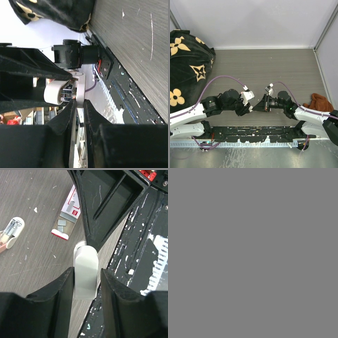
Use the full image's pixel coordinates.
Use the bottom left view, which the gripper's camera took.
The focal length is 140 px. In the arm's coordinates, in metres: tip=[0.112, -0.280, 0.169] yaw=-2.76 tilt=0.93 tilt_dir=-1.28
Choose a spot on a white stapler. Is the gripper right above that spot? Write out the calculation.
White stapler: at (86, 262)
Spot straight below the gripper: (86, 270)
Offset right in the image ~ -0.003 m
Offset up in the image ~ 0.009 m
Image right, in the arm's axes = (cos(yaw), sin(yaw)) = (cos(-2.76), sin(-2.76)) = (-0.928, -0.372)
Image up, in the arm's axes = (-sin(yaw), cos(yaw)) = (0.372, -0.928)
Move = offset right * image right + offset up * image up = -0.003 * (-0.928, -0.372) + 0.009 * (0.372, -0.928) = (0.006, -0.007) m
New position = tip + move = (0.112, -0.280) + (0.006, -0.007) = (0.118, -0.287) m
Length of the move = sqrt(0.006**2 + (-0.007)**2) = 0.009 m
Lined up (within 0.02 m)? 0.009 < 0.02, so yes
